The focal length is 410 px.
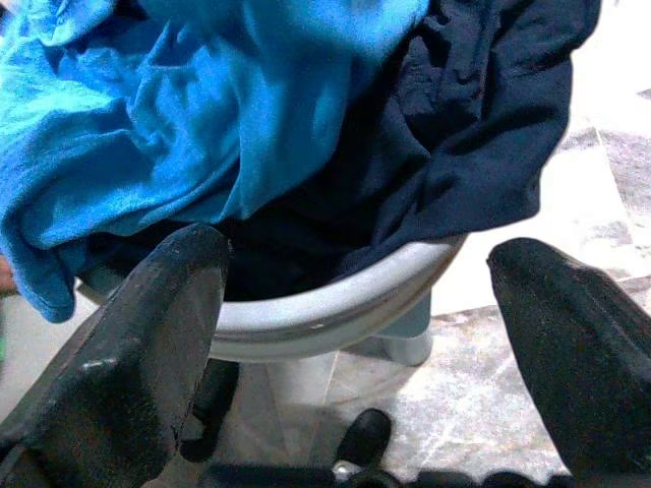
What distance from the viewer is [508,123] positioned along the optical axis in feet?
0.625

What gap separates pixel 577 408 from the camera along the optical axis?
72 mm

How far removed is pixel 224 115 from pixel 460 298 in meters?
0.632

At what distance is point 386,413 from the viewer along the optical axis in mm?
684

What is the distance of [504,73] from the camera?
19.2cm

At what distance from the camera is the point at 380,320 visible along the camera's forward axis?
236 mm

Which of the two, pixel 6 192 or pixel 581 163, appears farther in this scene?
pixel 581 163

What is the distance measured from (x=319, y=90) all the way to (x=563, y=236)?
2.328 feet

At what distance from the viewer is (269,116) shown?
0.176m

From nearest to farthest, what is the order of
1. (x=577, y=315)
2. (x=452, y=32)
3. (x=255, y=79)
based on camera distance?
(x=577, y=315), (x=255, y=79), (x=452, y=32)

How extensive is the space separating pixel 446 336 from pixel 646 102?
60.7 cm

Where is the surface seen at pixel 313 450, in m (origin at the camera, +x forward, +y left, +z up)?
(0.687, 0.022, -0.356)

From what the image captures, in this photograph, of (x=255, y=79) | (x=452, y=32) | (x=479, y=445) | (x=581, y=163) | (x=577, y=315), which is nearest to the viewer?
(x=577, y=315)

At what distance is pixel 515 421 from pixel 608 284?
687 mm

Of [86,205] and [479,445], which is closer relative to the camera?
[86,205]

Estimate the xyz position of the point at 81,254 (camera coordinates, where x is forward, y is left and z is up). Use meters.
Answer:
(0.199, 0.120, -0.008)

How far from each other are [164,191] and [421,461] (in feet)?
2.091

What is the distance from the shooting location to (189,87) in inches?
7.22

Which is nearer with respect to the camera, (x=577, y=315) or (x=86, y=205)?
(x=577, y=315)

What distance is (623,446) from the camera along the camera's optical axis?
6.2 cm

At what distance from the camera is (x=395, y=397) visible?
0.690m

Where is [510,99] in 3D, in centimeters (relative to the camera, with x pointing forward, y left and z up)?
(19.0, -8.5, 6.5)

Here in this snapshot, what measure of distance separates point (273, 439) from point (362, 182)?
0.623 meters
